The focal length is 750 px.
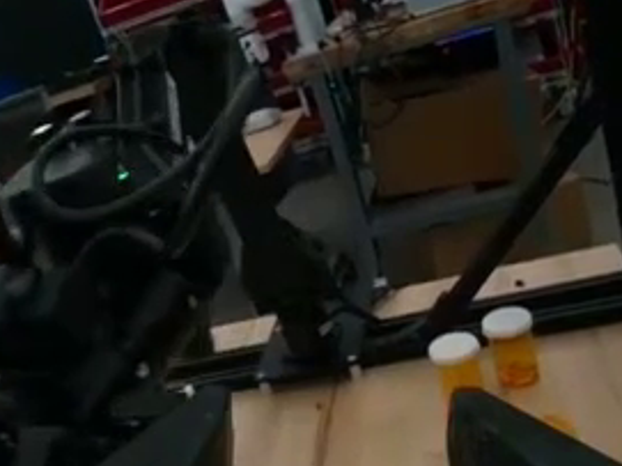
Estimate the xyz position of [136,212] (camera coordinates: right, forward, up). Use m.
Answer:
(-0.090, 0.380, 0.010)

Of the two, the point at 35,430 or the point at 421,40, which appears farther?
the point at 421,40

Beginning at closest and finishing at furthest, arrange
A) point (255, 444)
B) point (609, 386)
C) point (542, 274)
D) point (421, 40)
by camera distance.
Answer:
point (609, 386)
point (255, 444)
point (542, 274)
point (421, 40)

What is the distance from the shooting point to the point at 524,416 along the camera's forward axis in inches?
3.69

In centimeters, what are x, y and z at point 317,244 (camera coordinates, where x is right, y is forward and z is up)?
(0.7, 85.8, -1.4)

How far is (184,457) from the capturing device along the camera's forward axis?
78mm

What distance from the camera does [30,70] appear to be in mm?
4726

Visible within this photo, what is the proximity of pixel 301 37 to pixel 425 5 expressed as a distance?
15.35 inches

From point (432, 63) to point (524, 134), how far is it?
41.7 centimetres

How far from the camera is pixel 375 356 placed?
82.5cm

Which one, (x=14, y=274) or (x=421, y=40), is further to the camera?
(x=421, y=40)

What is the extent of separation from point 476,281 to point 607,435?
21.7 centimetres

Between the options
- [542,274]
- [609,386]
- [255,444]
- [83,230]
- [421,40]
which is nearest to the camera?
[83,230]

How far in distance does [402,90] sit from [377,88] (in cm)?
9.5

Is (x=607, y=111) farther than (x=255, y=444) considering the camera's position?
No

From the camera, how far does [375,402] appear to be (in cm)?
76.2

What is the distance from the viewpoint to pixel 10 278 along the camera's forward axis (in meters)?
0.328

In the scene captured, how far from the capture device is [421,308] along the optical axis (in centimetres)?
90.8

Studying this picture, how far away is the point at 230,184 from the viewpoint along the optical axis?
727 millimetres

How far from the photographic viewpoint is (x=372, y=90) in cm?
256.8

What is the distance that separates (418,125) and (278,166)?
501 mm

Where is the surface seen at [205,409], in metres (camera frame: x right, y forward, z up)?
(-0.014, 0.094, -0.023)

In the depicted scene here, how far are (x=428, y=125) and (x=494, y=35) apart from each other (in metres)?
0.370
